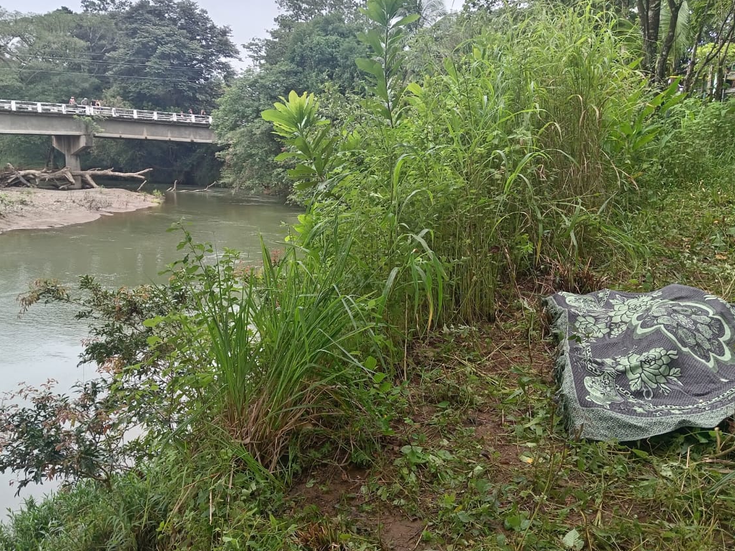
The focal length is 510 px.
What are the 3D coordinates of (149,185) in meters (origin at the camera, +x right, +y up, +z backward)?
(-8.79, 3.62, -20.21)

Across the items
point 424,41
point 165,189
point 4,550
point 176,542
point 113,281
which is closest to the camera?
point 176,542

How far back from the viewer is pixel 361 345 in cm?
136

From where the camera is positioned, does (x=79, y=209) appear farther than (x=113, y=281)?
Yes

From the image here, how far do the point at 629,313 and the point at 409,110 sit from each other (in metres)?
1.26

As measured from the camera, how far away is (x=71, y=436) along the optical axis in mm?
2071

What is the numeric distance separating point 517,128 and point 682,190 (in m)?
1.25

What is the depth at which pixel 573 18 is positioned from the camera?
2166 mm

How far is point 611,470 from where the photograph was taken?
1035mm

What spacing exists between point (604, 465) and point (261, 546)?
27.8 inches

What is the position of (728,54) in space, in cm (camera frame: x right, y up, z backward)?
(470, 288, -668)

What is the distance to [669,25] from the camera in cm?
557

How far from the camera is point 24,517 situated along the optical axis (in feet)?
7.97

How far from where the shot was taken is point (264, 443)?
44.7 inches

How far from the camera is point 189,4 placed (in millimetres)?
22734

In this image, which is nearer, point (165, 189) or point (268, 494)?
point (268, 494)

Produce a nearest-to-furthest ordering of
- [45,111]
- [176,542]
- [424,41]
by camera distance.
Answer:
1. [176,542]
2. [424,41]
3. [45,111]

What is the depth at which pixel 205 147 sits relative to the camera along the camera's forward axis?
20.3 meters

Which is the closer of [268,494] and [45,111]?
[268,494]

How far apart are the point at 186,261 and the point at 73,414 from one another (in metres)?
1.37

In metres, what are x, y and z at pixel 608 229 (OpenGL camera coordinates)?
(0.89, 0.17, -1.90)

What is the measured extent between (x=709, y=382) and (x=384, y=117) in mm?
1389

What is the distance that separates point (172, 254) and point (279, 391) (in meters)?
7.49
